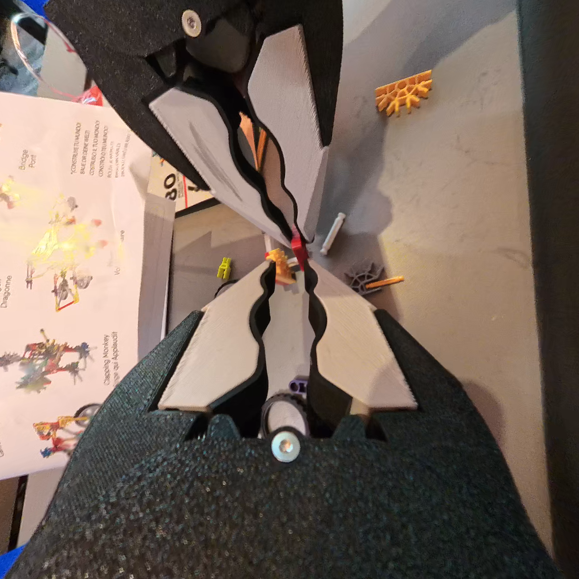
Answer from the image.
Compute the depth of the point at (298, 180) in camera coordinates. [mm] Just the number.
124
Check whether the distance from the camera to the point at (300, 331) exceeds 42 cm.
No.
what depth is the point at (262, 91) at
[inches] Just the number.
4
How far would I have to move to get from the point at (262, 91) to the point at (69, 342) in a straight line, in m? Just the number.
0.14
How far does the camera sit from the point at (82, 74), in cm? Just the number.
40
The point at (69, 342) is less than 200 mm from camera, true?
Yes.
